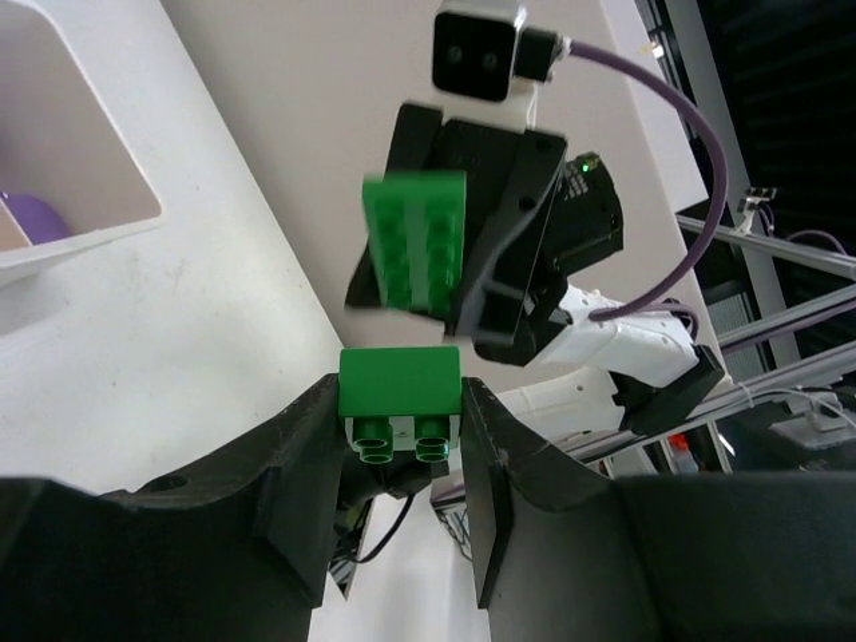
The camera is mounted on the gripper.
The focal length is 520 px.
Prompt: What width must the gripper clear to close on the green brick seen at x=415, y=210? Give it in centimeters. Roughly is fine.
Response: 3 centimeters

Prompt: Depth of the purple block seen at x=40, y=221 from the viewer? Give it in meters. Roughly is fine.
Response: 0.31 meters

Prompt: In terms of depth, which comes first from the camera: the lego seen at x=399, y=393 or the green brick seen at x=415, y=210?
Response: the lego

